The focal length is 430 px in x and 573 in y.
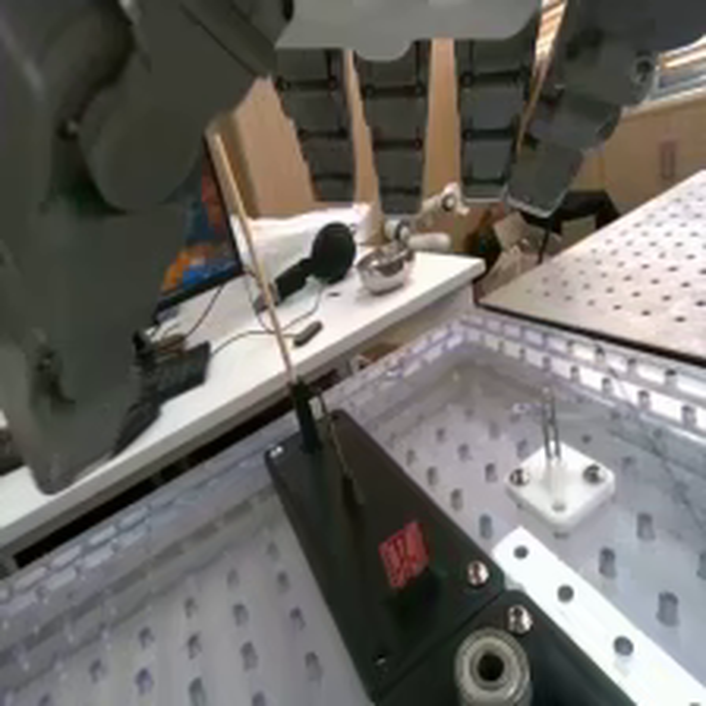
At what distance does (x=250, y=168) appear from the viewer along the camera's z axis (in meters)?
2.371

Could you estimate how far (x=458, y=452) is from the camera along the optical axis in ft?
0.899

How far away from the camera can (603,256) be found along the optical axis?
452 mm

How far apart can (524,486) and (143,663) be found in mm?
206

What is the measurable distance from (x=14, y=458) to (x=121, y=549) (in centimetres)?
57.0

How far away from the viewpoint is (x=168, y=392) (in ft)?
2.428

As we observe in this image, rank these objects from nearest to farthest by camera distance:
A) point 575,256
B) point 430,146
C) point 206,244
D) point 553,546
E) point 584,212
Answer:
point 553,546, point 575,256, point 206,244, point 584,212, point 430,146

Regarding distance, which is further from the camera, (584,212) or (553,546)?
(584,212)

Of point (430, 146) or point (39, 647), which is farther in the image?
point (430, 146)

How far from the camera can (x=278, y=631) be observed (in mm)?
208

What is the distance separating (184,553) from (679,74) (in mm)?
3201

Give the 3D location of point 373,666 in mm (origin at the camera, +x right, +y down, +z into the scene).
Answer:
(6, 94, 170)

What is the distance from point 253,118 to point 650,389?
2.417 metres

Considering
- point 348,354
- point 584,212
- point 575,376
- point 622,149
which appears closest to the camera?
point 575,376

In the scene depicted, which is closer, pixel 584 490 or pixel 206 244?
pixel 584 490

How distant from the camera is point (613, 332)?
1.072 feet

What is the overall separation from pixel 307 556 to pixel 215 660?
0.186 ft

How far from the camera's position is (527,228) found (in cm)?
263.9

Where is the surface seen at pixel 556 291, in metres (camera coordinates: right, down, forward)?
(0.195, -0.044, 0.423)

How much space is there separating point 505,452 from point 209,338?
2.703 ft

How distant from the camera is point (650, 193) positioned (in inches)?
92.48

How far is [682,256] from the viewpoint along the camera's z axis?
394 mm

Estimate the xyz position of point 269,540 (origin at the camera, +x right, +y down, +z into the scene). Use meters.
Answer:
(-0.054, 0.087, 0.264)
